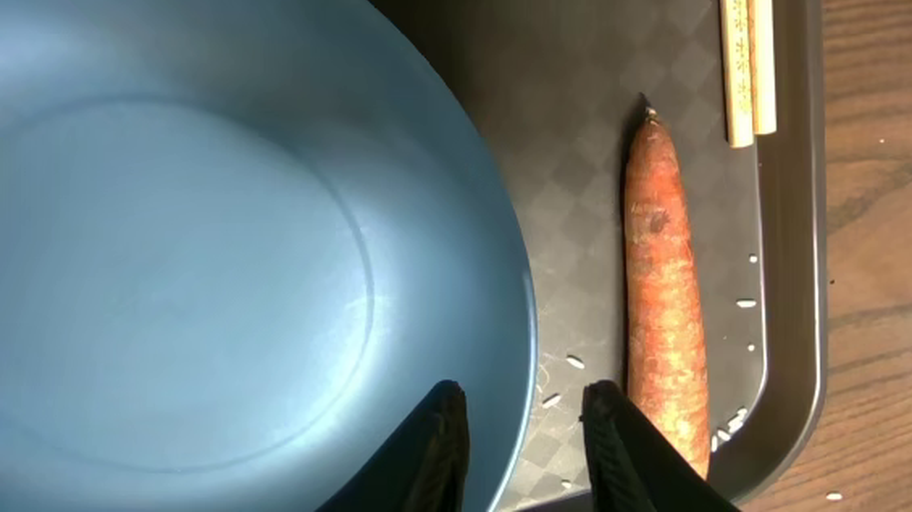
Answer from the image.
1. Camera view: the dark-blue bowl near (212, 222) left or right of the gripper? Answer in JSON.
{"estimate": "left"}
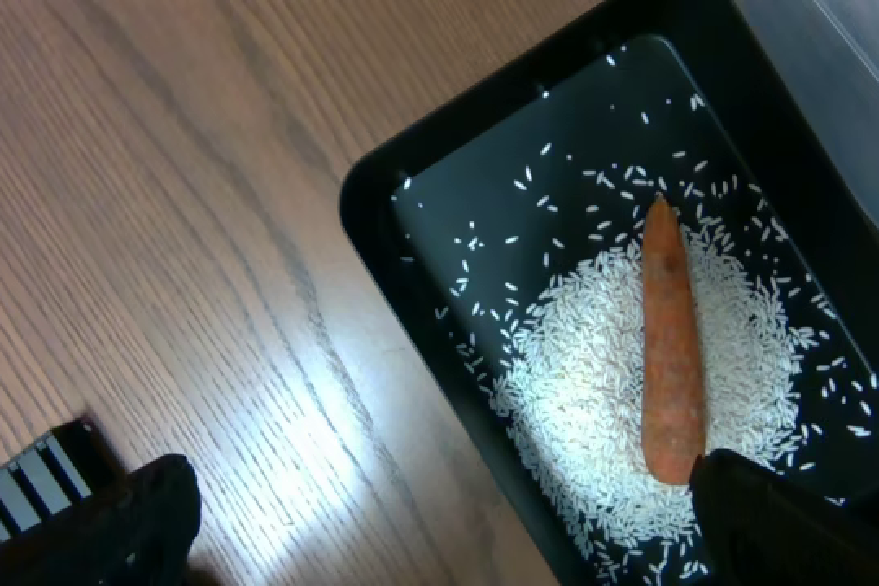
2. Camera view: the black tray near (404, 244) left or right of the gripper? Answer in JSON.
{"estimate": "left"}
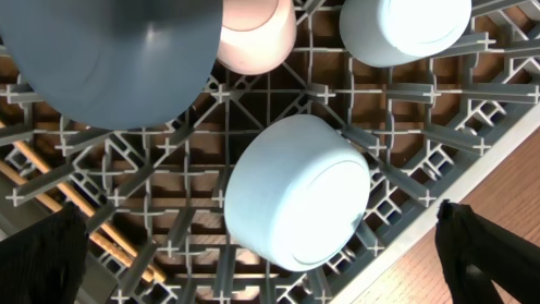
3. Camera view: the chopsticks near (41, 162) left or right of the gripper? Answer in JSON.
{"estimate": "left"}
